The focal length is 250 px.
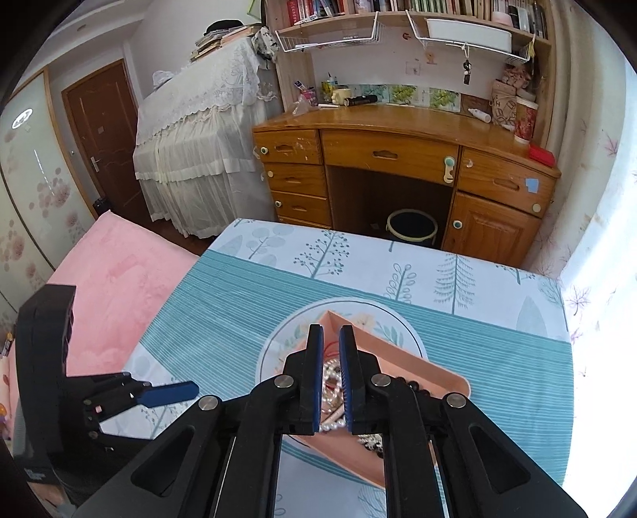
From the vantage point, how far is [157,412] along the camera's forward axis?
0.239 meters

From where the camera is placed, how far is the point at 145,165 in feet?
4.634

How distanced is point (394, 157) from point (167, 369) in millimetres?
838

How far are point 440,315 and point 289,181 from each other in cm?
94.0

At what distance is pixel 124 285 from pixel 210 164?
0.719 meters

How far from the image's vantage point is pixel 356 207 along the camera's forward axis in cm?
121.6

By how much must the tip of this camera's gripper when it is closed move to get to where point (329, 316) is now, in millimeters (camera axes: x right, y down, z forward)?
(-1, 11, 142)

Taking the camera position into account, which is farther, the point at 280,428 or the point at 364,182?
the point at 364,182

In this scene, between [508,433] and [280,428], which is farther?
[508,433]

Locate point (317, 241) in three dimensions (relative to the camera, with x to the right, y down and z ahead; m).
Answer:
(-0.020, -0.058, 0.425)

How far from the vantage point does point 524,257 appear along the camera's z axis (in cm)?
71.1

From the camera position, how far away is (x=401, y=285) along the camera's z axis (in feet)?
1.117

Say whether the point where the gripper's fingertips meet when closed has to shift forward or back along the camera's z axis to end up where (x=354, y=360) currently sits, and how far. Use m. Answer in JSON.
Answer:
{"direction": "back", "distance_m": 0.039}

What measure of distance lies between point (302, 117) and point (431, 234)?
2.527 feet

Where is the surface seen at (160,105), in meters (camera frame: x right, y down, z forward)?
(-1.216, -1.215, 1.118)

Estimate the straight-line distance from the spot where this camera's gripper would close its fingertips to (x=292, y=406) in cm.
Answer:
5.9

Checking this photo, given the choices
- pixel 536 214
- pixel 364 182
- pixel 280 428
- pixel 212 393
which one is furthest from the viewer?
pixel 364 182

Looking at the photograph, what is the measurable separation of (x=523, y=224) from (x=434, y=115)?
0.572 metres

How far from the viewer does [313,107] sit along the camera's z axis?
0.990m

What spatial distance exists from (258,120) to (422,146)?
0.816 meters

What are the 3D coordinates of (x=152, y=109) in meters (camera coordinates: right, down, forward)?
(-1.360, -1.269, 1.179)

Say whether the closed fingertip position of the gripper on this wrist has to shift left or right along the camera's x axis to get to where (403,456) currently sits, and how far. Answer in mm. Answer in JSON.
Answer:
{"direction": "right", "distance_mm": 18}

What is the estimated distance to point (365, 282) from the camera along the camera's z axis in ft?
1.155

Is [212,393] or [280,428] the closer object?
[280,428]

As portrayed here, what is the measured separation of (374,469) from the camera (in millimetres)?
184

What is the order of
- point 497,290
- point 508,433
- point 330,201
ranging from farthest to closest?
point 330,201 > point 497,290 > point 508,433

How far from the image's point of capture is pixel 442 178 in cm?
70.0
